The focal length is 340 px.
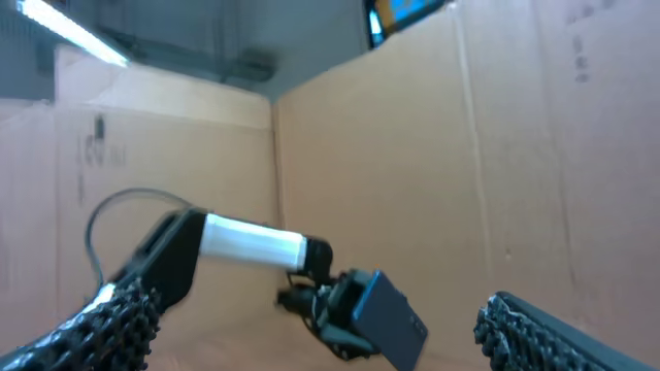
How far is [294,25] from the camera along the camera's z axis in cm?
250.3

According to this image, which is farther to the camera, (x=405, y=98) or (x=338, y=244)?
(x=338, y=244)

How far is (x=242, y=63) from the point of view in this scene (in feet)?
9.471

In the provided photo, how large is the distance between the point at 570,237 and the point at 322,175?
2.066 ft

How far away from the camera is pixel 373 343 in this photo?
1.363 ft

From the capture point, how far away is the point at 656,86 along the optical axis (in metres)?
0.477

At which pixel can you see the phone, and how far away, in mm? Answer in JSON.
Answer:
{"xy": [390, 316], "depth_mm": 434}

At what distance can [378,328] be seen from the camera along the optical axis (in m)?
0.419

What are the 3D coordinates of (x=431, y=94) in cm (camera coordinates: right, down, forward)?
(23.3, -19.9, 74.2)

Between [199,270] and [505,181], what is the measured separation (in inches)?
33.60

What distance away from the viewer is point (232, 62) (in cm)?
282.2

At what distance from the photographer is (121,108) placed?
2.979 ft

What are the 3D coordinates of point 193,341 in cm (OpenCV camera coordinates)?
(-38.8, 45.9, 96.6)

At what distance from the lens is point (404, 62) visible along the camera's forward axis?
0.793m

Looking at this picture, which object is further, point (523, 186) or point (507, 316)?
point (523, 186)

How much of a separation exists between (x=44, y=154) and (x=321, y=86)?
72.5cm

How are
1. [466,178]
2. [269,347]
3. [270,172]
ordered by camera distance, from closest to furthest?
[466,178]
[269,347]
[270,172]

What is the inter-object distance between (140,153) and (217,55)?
2079 millimetres
